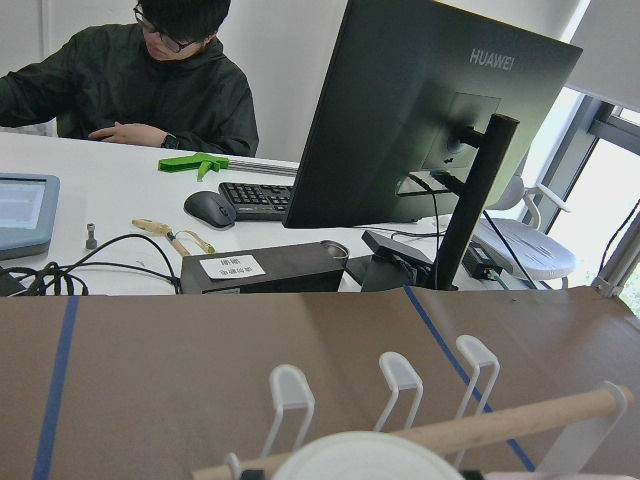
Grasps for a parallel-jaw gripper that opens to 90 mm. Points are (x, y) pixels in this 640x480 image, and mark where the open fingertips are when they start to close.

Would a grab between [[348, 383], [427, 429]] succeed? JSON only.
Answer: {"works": true}

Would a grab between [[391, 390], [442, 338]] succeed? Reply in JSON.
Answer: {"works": false, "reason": "slips"}

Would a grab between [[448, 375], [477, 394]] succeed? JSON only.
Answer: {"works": false, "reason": "too_narrow"}

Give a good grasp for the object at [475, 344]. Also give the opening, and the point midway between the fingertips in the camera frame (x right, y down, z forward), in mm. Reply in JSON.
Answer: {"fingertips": [[426, 361], [500, 409]], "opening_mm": 55, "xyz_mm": [95, 99, 311]}

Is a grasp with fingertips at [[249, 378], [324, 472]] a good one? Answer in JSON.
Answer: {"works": true}

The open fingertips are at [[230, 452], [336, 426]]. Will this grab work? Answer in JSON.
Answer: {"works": true}

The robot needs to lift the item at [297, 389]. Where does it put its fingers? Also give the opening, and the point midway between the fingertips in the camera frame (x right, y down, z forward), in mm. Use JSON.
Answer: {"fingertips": [[241, 409], [326, 436]], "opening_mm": 48, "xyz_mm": [-20, 100, 250]}

